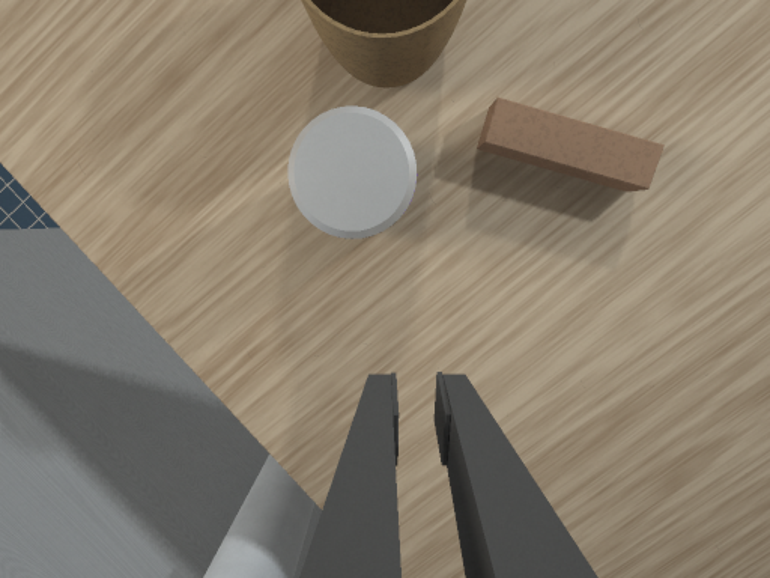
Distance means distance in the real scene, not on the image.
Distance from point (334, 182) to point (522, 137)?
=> 152 mm.
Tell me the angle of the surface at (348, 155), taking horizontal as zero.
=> 0 deg.
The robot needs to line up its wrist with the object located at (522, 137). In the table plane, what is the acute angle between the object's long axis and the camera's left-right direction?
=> 16 deg.
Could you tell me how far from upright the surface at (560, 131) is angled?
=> 90 deg.
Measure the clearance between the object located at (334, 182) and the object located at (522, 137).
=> 54 mm.
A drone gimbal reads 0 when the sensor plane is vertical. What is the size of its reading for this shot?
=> 81 deg.
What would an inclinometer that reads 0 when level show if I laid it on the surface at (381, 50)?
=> 90 deg.
